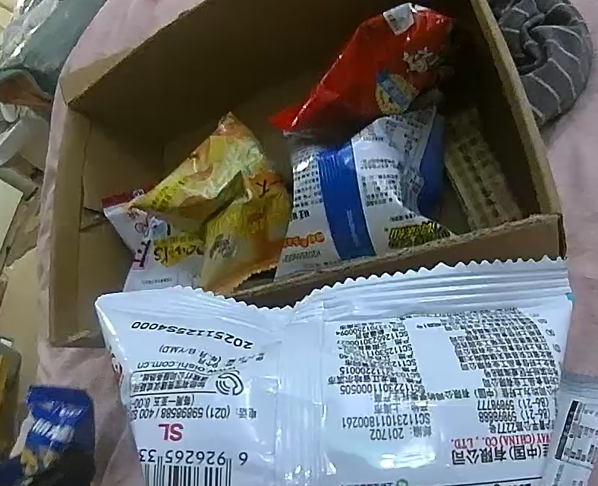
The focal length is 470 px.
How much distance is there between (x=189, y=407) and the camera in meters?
0.075

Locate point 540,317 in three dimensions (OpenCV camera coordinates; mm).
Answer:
(48, 13, 83)

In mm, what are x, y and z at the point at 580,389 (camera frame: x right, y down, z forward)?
(117, 56, 162)

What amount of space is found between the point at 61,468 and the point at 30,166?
1006 millimetres

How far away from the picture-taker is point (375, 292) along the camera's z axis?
0.094 meters

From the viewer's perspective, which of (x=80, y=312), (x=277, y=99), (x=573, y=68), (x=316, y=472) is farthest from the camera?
(x=277, y=99)

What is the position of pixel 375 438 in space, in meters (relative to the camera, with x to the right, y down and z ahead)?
(0.012, 0.031, 0.069)

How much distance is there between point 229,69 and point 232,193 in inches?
4.68

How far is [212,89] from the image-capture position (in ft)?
1.085

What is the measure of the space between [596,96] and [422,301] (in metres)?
0.244

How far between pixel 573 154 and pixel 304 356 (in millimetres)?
226

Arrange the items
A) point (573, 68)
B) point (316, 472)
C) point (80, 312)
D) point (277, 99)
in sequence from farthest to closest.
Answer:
point (277, 99), point (80, 312), point (573, 68), point (316, 472)

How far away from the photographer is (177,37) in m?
0.273

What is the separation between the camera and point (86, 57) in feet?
1.809

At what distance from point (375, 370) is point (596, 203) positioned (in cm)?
19.7

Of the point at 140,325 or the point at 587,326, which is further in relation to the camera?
the point at 587,326

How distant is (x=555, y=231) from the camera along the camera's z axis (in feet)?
0.442

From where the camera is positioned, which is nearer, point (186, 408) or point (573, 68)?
point (186, 408)

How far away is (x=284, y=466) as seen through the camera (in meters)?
0.068

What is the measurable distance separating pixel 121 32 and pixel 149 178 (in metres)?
0.346

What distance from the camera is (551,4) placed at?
0.823ft

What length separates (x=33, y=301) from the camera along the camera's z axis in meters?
1.761

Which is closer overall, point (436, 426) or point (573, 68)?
point (436, 426)
